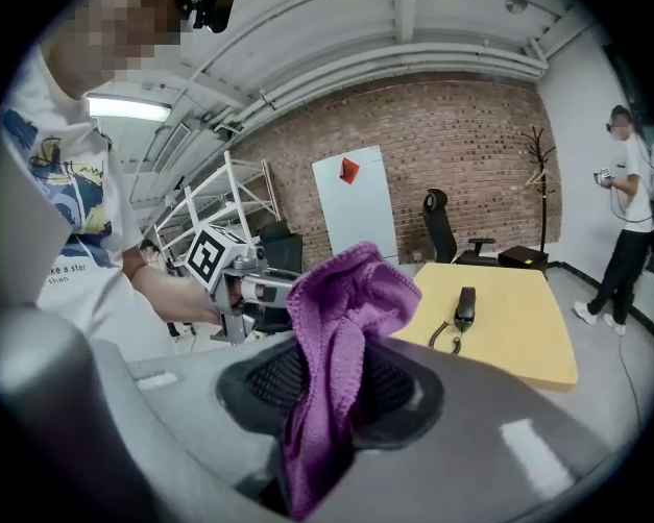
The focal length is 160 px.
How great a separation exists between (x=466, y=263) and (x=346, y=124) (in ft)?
5.586

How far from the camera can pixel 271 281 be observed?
160mm

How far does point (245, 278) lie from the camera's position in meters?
0.159

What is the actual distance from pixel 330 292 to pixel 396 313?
4.8cm

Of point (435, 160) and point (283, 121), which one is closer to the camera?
point (435, 160)

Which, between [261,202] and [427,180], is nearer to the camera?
[427,180]

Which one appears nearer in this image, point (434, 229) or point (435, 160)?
point (434, 229)

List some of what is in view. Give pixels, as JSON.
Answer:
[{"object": "cloth", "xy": [346, 305]}]

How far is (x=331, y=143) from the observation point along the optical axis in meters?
1.467

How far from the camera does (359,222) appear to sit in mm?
1119

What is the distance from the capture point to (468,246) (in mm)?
1393

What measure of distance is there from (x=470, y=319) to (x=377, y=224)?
88.9cm

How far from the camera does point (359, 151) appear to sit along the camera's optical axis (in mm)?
934

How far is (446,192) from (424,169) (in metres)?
0.333

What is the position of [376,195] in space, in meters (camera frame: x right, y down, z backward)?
(0.340, -0.460, -1.015)

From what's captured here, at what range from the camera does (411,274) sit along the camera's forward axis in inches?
66.52

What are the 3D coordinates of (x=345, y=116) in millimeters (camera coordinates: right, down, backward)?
(195, -1552, -1309)

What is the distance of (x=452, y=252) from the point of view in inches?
43.74
